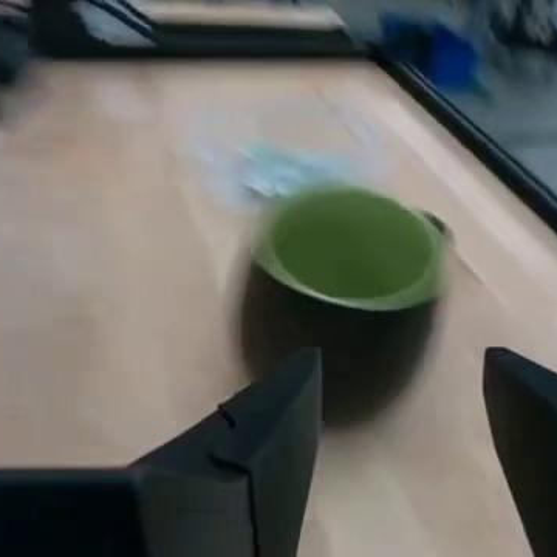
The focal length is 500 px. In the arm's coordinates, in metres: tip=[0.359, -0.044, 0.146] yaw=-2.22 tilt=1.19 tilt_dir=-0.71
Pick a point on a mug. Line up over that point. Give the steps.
Mug: at (344, 273)
Going straight down, the gripper lands: below the picture
Error right in the picture ≈ -0.001 m
Error up in the picture ≈ 0.122 m
Picture right, in the arm's axes = (cos(yaw), sin(yaw)) = (cos(-2.22), sin(-2.22)) = (-0.605, -0.797)
Picture up, in the arm's axes = (-sin(yaw), cos(yaw)) = (0.797, -0.605)
Move = error right × picture right + error up × picture up = -0.001 × (-0.605, -0.797) + 0.122 × (0.797, -0.605) = (0.098, -0.073) m
Target = tip + move = (0.359, -0.044) + (0.098, -0.073) = (0.457, -0.117) m
Distance to move = √(0.098² + (-0.073)²) = 0.122 m
Lined up before moving (within 0.02 m)? 0.122 ≥ 0.02, so no
